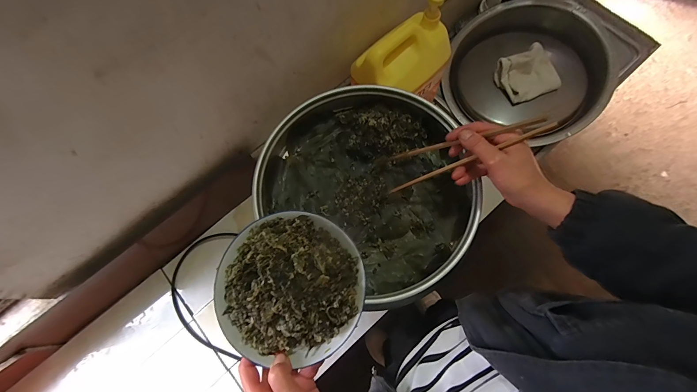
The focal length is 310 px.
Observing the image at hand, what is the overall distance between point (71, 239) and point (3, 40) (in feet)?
1.145

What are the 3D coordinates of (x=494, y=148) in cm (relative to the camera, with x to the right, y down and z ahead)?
(18.0, -5.9, 37.9)

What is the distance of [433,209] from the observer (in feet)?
1.670

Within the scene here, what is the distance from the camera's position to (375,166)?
1.707 ft

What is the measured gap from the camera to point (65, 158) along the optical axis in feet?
1.318

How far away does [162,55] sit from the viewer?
15.62 inches

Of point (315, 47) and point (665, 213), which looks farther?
point (315, 47)

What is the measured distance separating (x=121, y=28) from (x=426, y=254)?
19.64 inches

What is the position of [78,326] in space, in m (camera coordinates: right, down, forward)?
(-0.629, 0.306, 0.714)

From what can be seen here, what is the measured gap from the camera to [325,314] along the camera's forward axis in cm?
34.8

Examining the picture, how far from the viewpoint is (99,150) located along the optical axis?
0.433 m

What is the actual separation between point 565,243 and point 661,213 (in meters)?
0.102

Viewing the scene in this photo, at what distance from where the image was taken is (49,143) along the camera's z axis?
38.0 centimetres

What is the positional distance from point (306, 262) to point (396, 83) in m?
0.399

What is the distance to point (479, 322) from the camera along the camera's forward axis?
0.360 metres

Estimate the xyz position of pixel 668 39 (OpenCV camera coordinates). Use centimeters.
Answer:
(193.7, -94.4, 185.0)

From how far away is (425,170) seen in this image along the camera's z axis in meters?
0.529

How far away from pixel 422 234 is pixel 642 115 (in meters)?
1.942

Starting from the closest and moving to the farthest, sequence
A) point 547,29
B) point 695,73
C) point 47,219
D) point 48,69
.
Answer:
point 48,69
point 47,219
point 547,29
point 695,73

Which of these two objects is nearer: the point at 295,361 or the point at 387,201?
the point at 295,361

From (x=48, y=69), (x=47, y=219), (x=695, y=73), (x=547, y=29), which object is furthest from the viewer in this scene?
(x=695, y=73)

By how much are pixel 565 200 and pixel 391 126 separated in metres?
0.260
